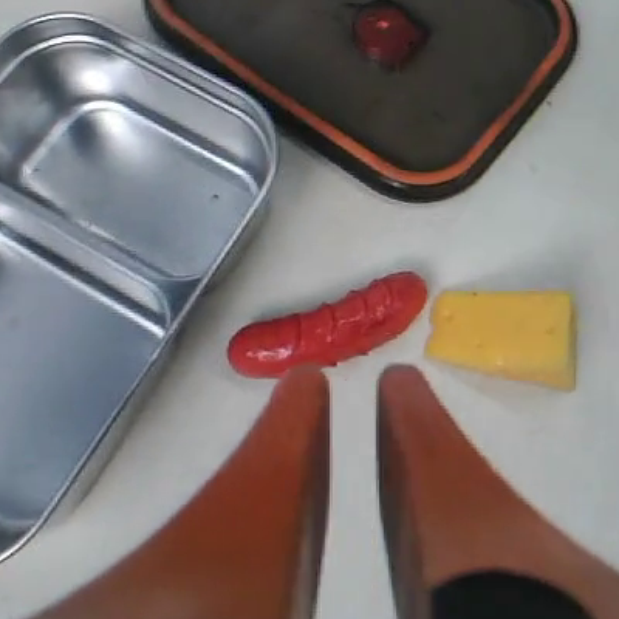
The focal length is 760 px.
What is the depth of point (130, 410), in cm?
31.2
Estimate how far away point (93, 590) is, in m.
0.063
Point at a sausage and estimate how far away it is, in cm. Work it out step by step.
Position in the image: (327, 335)
Edge pixels: (233, 365), (427, 297)
Size in the image = √((427 - 233)² + (365 - 297)²) = 206 px
Actual size ≈ 9.3 cm
Depth = focal length × actual size / size in the image = 760 × 9.3 / 206 = 34.3 cm
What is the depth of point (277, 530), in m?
0.074
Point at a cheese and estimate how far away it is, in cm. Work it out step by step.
Position in the image: (509, 335)
Edge pixels: (429, 340), (574, 342)
Size in the image = √((574 - 429)² + (342 - 340)²) = 145 px
Actual size ≈ 6.4 cm
Depth = focal length × actual size / size in the image = 760 × 6.4 / 145 = 33.5 cm
